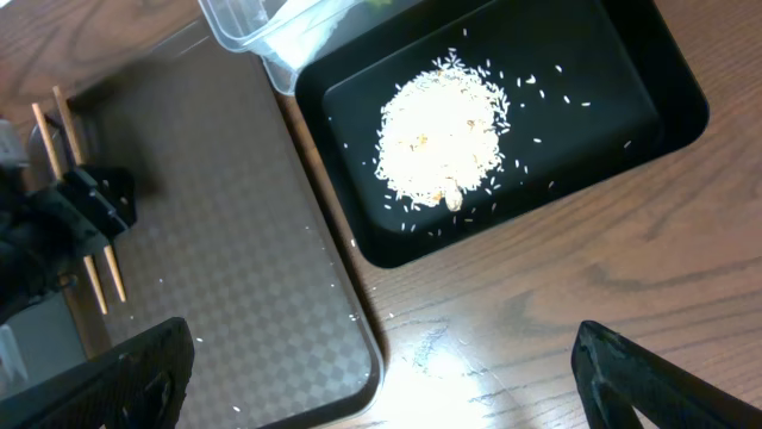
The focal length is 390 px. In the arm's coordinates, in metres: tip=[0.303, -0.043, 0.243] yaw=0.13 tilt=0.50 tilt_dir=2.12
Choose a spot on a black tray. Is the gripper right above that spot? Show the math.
Black tray: at (604, 37)
Where the gripper would land: (441, 259)
Error right in the image ≈ 0.131 m
Error up in the image ≈ 0.183 m
Image right, in the arm's axes = (cos(yaw), sin(yaw)) = (cos(0.13), sin(0.13)) = (0.992, 0.130)
Image up, in the arm's axes = (-sin(yaw), cos(yaw)) = (-0.130, 0.992)
Move = error right * image right + error up * image up = 0.131 * (0.992, 0.130) + 0.183 * (-0.130, 0.992) = (0.106, 0.199) m
New position = tip + move = (0.303, -0.043) + (0.106, 0.199) = (0.409, 0.156) m
Length of the move = sqrt(0.106^2 + 0.199^2) = 0.225 m
Lined up (within 0.02 m)? 0.225 >= 0.02, so no
